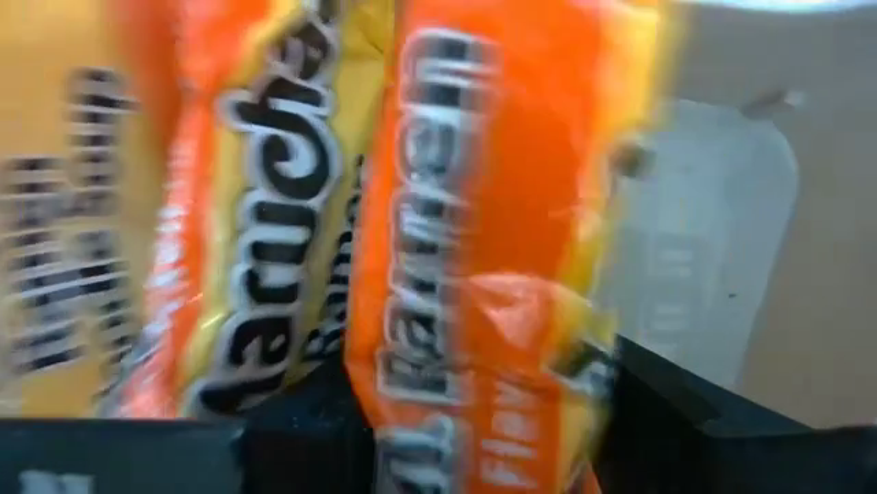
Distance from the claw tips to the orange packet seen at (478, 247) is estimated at 2.1 inches.
